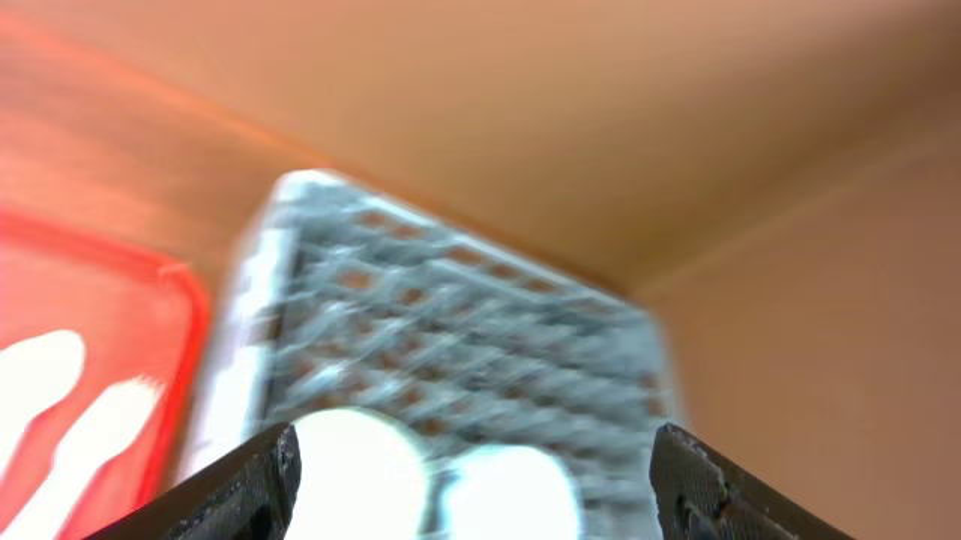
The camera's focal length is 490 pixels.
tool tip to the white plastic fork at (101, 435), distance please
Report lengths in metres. 0.336 m
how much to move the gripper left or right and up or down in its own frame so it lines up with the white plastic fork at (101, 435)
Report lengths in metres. left 0.245 m, then down 0.158 m
